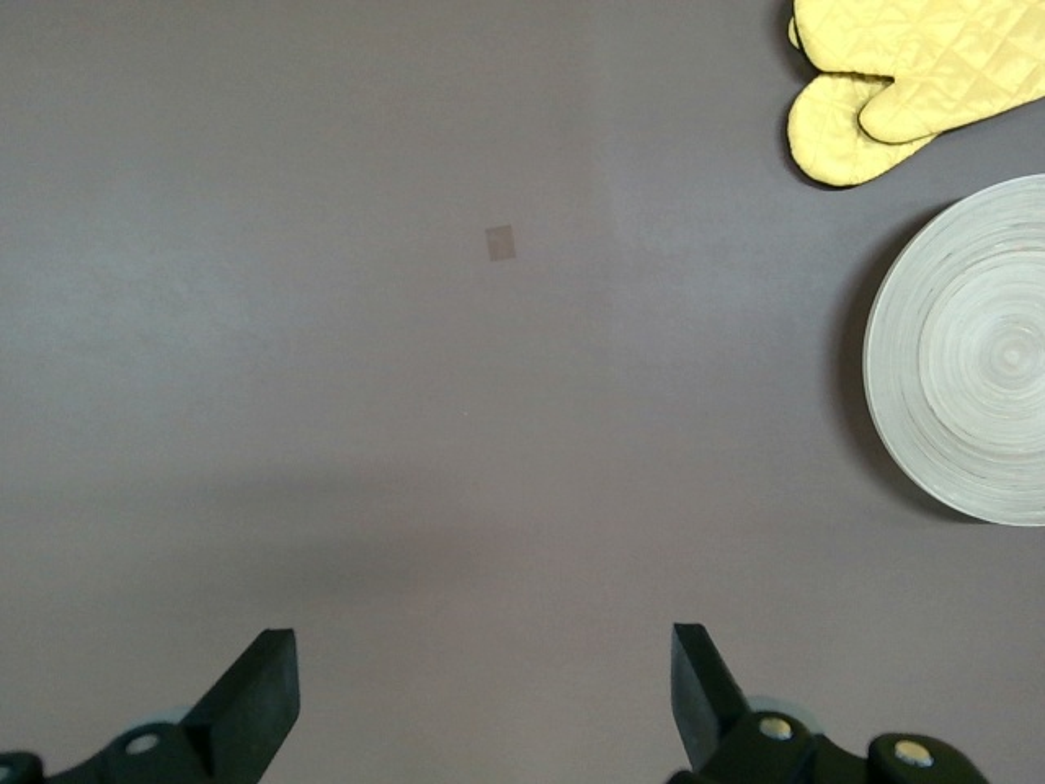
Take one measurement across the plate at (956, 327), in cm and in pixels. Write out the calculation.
True span ≈ 25.8 cm
Edge pixels: (954, 204), (954, 507)
Apparent span = 507 − 204 = 303 px
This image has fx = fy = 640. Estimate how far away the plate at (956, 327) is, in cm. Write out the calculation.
Depth = focal length × true span ÷ apparent span = 640 × 25.8 ÷ 303 = 54.5 cm
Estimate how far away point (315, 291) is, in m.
0.570
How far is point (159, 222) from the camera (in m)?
0.567
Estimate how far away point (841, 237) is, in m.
0.566
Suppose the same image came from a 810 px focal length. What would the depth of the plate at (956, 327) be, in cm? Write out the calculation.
Depth = focal length × true span ÷ apparent span = 810 × 25.8 ÷ 303 = 69.0 cm
